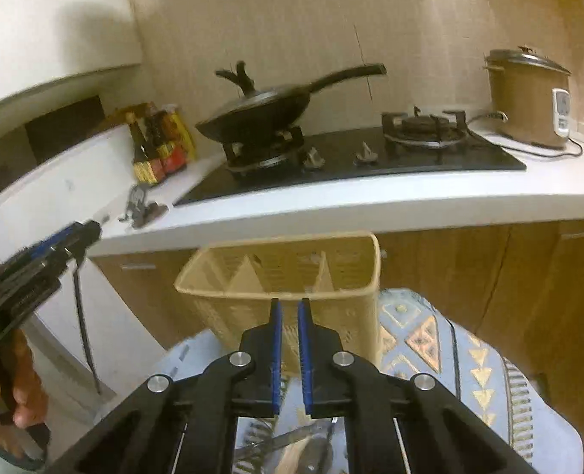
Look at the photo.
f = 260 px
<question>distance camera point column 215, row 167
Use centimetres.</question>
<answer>77.3</answer>
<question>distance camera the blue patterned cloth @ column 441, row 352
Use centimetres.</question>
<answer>24.4</answer>
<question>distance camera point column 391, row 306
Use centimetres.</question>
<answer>32.4</answer>
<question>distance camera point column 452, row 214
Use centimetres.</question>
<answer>32.5</answer>
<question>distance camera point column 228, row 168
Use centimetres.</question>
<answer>66.0</answer>
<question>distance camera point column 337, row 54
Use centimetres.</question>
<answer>70.5</answer>
